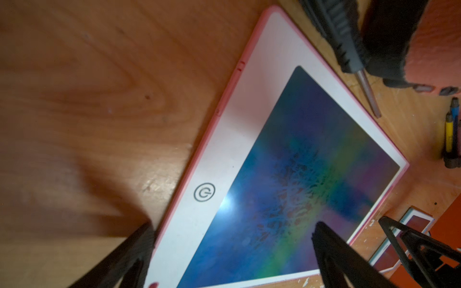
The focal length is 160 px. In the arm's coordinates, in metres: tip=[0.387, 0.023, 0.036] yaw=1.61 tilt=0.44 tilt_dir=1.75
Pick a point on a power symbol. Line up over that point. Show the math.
Power symbol: at (204, 191)
Going straight down, the gripper lands at: (223, 212)
Gap right in the picture ≈ -0.011 m
Gap up in the picture ≈ 0.020 m
Picture right, in the arm's axes = (cos(yaw), sin(yaw)) = (cos(1.61), sin(1.61)) = (-0.039, 0.999)
Picture up, in the arm's axes = (-sin(yaw), cos(yaw)) = (-0.999, -0.039)
Move = gap right * picture right + gap up * picture up = -0.011 * (-0.039, 0.999) + 0.020 * (-0.999, -0.039) = (-0.020, -0.012) m
Target = tip + move = (0.387, 0.023) + (-0.020, -0.012) = (0.367, 0.011) m
Length of the move = sqrt((-0.020)^2 + (-0.012)^2) = 0.023 m
Lined up before moving (within 0.02 m)? 0.023 >= 0.02, so no
